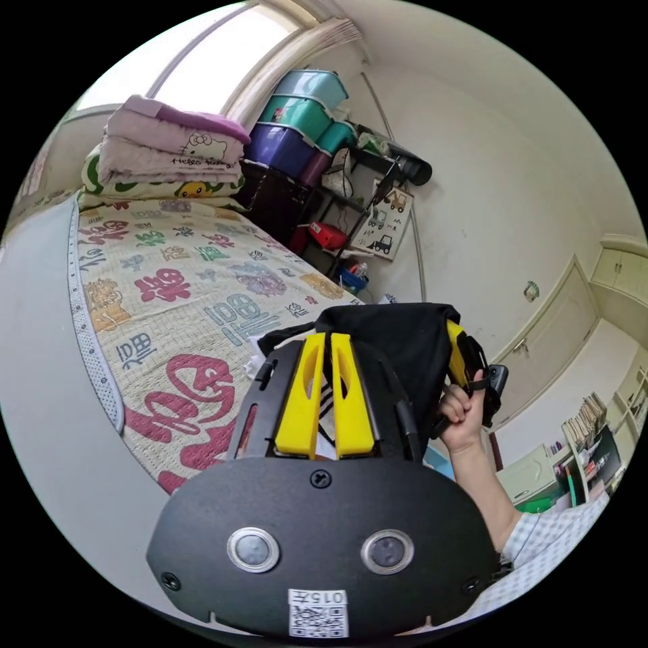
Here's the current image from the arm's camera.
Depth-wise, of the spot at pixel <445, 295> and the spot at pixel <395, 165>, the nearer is the spot at pixel <395, 165>.
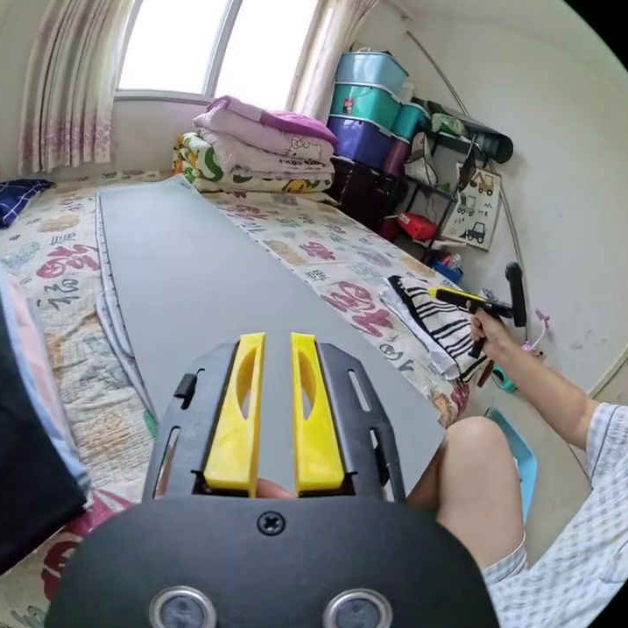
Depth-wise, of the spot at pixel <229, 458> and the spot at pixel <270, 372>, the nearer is the spot at pixel <229, 458>.
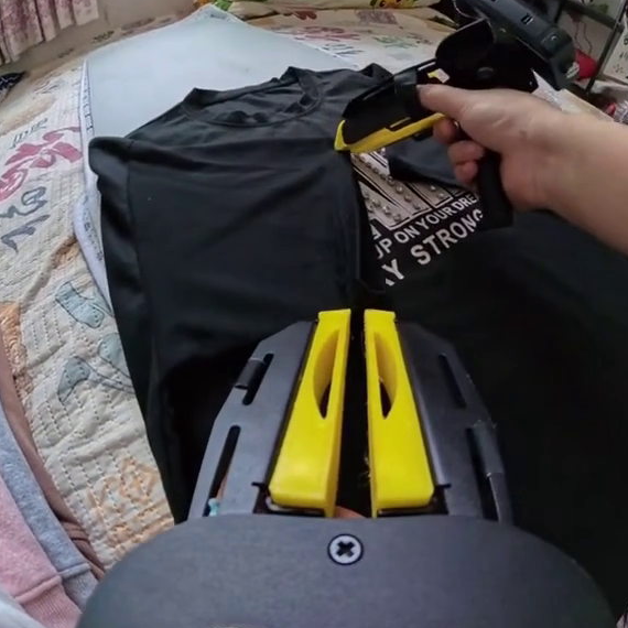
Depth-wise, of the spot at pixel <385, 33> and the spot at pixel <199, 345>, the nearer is the spot at pixel <199, 345>.
